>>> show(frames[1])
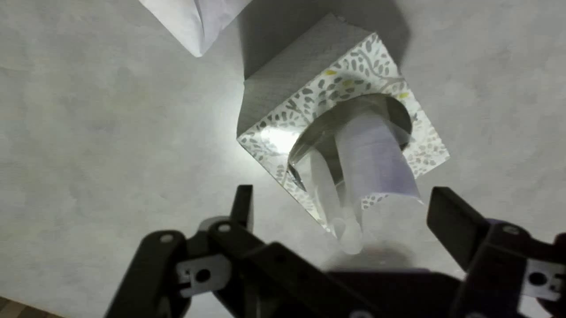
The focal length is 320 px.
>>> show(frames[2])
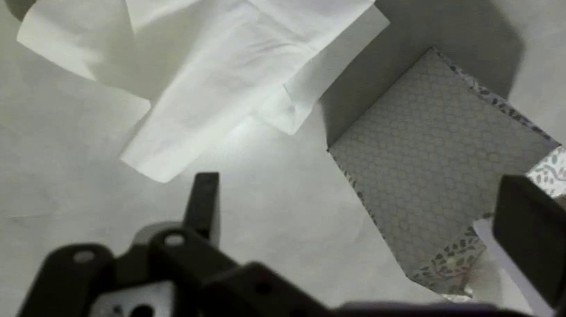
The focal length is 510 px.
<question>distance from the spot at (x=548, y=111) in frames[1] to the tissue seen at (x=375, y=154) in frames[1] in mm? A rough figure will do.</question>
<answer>318</answer>
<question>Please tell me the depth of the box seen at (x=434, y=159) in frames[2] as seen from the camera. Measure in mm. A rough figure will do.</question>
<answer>329</answer>
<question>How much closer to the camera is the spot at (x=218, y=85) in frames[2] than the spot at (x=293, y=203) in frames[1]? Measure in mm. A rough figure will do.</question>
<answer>164</answer>
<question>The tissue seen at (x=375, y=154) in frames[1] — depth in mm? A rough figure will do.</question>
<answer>190</answer>
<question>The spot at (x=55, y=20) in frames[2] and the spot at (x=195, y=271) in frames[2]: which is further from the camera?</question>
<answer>spot at (x=55, y=20) in frames[2]</answer>
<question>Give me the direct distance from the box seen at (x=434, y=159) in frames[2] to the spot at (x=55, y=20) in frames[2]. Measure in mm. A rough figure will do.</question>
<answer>235</answer>
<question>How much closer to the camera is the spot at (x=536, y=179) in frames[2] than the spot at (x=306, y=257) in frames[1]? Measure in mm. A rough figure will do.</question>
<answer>190</answer>
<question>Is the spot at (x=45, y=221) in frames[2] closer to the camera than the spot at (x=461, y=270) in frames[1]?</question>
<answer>Yes</answer>
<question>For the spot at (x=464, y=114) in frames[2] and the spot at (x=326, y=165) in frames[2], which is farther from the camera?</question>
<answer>spot at (x=326, y=165) in frames[2]</answer>
